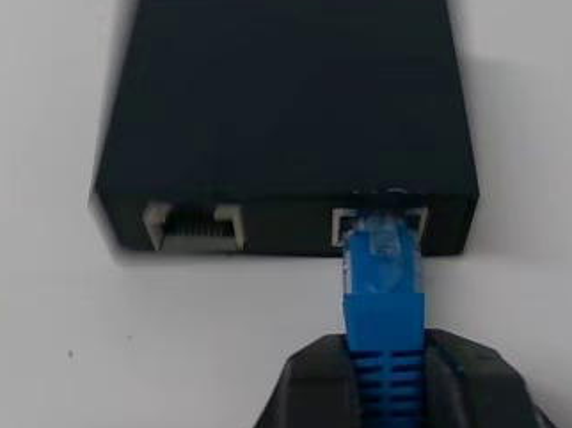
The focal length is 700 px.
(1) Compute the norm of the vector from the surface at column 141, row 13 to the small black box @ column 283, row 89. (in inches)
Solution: Going straight from the surface at column 141, row 13 to the small black box @ column 283, row 89 covers 1.1 inches.
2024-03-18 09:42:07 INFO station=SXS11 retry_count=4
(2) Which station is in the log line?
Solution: Station SXS11
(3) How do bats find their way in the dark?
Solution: Many bats use echolocation, listening for echoes of their own calls.
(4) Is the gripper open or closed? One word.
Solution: Closed
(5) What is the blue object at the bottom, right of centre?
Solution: A network cable plug
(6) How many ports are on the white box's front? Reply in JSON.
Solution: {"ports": 2, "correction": "The box is black, not white."}
